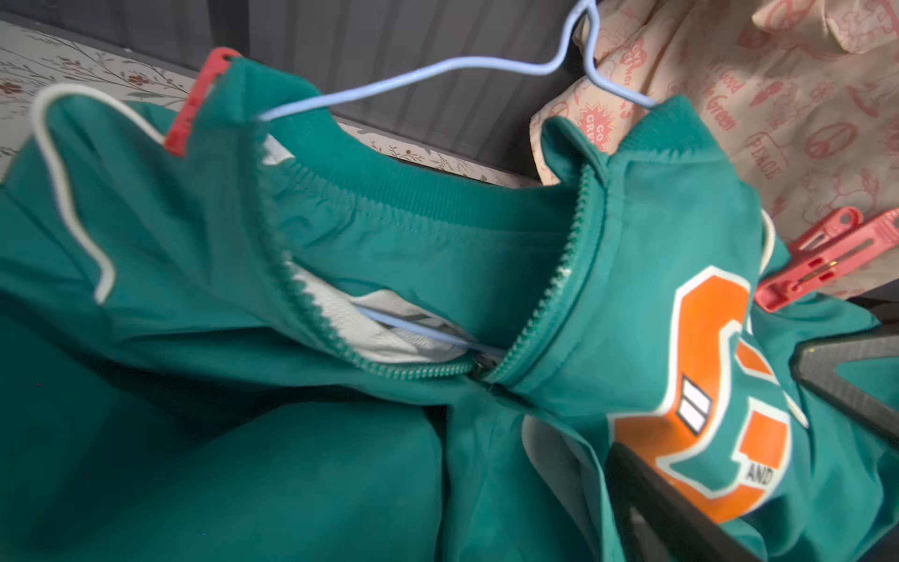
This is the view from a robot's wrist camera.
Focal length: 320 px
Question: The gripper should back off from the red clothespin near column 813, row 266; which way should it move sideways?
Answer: Left.

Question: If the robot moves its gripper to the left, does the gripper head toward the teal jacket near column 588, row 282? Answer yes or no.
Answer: No.

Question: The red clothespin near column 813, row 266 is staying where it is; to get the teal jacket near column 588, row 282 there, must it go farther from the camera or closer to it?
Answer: Farther.

